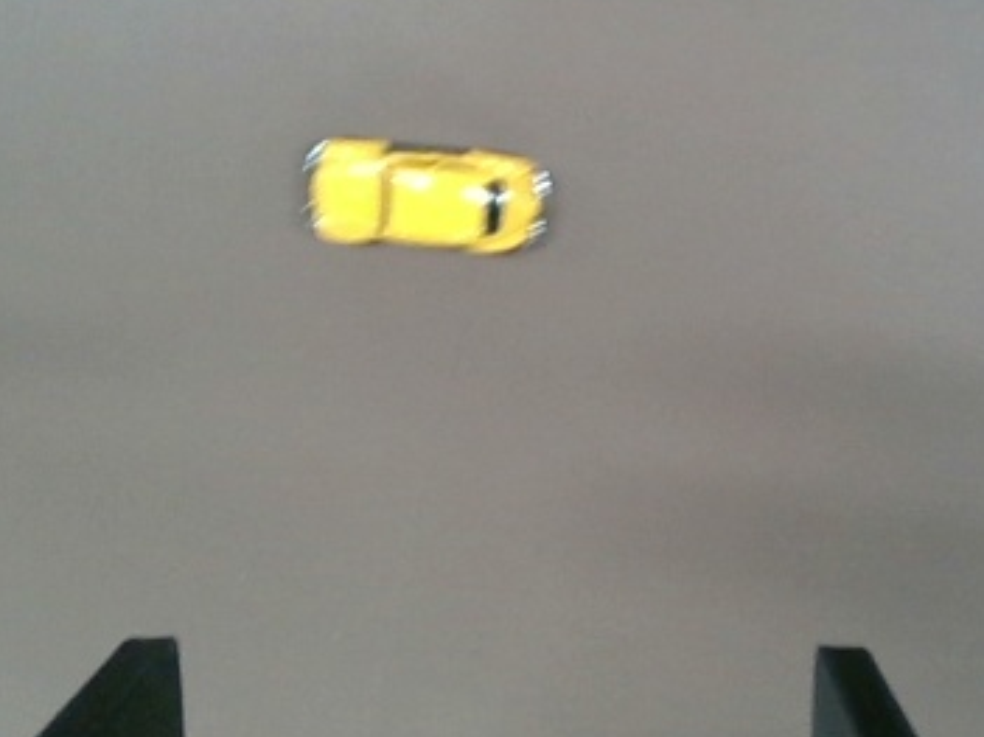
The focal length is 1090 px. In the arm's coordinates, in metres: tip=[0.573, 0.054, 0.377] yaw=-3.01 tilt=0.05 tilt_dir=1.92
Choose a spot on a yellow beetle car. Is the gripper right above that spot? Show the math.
Yellow beetle car: at (368, 189)
Spot straight below the gripper: (540, 272)
Gap right in the image ≈ -0.078 m
Gap up in the image ≈ 0.045 m
Image right, in the arm's axes = (cos(yaw), sin(yaw)) = (cos(-3.01), sin(-3.01)) = (-0.991, -0.131)
Image up, in the arm's axes = (-sin(yaw), cos(yaw)) = (0.131, -0.991)
Move = gap right × image right + gap up × image up = -0.078 × (-0.991, -0.131) + 0.045 × (0.131, -0.991) = (0.083, -0.034) m
Goal = tip + move = (0.573, 0.054) + (0.083, -0.034) = (0.656, 0.020) m
Length of the move = √(0.083² + (-0.034)²) = 0.090 m
Lined up (within 0.02 m)? 0.090 ≥ 0.02, so no
